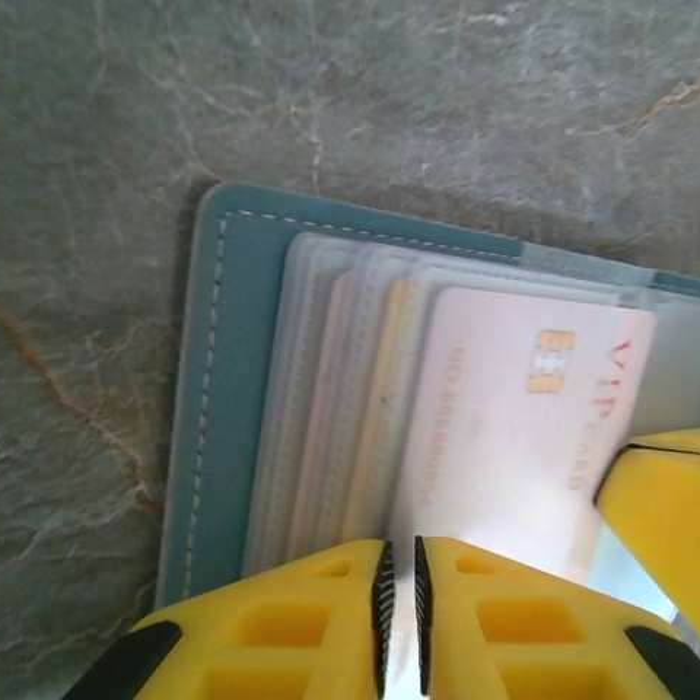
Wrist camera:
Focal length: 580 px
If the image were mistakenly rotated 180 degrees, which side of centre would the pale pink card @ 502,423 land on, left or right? Left
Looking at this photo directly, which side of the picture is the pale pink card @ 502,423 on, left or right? Right
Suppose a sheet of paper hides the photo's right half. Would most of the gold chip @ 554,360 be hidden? Yes
